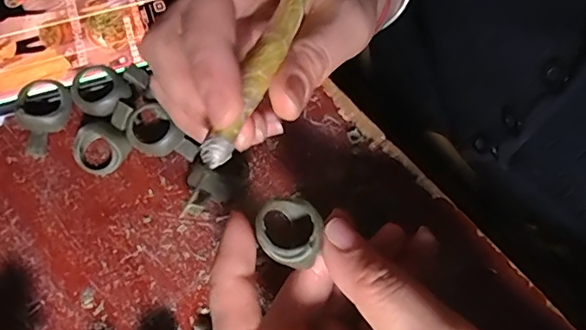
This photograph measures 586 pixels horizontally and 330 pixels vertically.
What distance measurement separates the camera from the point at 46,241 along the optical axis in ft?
0.734

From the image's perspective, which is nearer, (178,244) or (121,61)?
(178,244)

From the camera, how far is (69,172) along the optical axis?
23.8 centimetres

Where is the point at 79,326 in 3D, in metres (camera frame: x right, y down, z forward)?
(-0.092, 0.070, 0.209)

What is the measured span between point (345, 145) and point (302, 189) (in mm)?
32

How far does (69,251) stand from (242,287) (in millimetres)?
105

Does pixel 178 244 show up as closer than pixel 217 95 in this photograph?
No

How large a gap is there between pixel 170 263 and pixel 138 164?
53mm

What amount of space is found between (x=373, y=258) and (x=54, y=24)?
8.35 inches

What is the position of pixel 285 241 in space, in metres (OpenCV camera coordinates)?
(-0.003, 0.030, 0.187)

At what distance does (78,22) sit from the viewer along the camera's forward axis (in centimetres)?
26.0

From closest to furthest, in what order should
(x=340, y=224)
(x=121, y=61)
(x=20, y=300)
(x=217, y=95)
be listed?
1. (x=217, y=95)
2. (x=340, y=224)
3. (x=20, y=300)
4. (x=121, y=61)

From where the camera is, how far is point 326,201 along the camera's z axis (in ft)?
0.759

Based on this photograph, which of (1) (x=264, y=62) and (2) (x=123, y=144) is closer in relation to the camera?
(1) (x=264, y=62)

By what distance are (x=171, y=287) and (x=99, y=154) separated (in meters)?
0.078

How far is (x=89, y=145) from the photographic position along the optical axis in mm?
240

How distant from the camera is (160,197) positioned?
23.2cm

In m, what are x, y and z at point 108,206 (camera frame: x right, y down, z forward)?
(-0.088, 0.020, 0.231)

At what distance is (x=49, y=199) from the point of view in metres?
0.232

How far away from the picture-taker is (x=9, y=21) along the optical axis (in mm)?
259

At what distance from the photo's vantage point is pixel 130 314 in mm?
211

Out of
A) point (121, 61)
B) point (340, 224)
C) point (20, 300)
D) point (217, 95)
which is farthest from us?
point (121, 61)

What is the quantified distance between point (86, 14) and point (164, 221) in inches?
4.94
